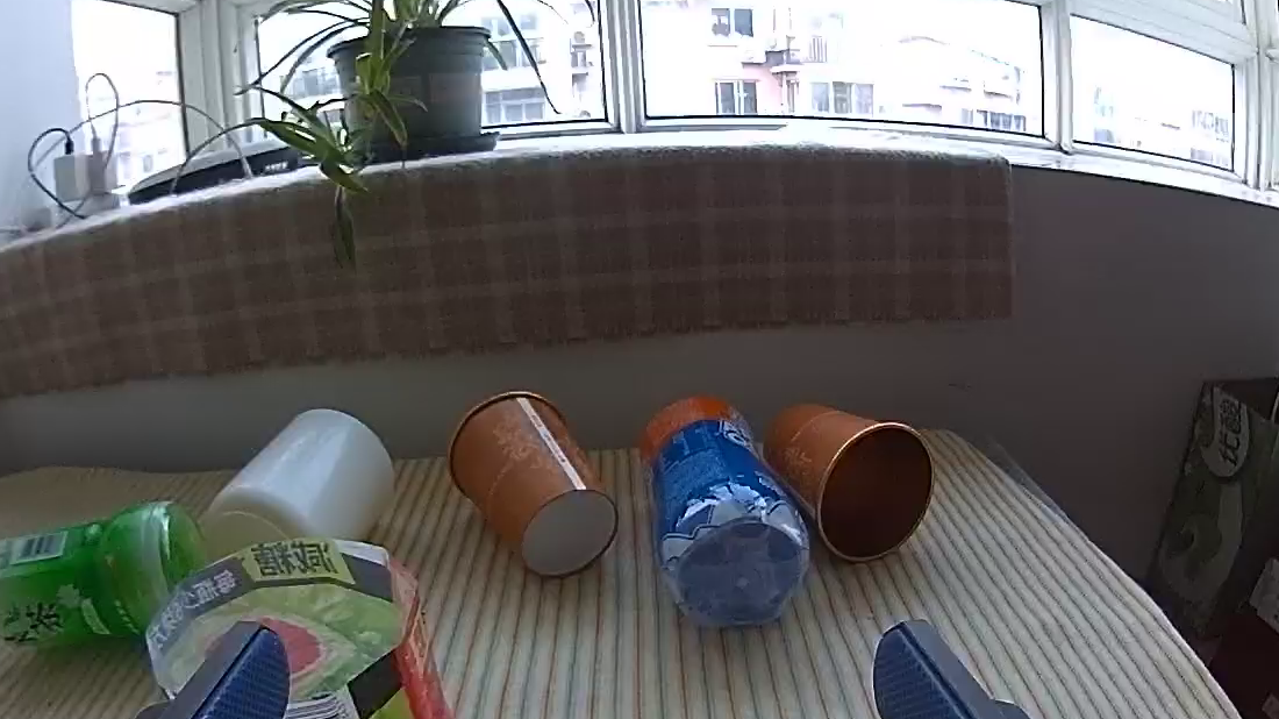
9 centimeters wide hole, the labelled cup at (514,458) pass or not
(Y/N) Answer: Y
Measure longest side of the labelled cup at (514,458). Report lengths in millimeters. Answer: 104
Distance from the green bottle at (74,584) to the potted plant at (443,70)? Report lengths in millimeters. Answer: 495
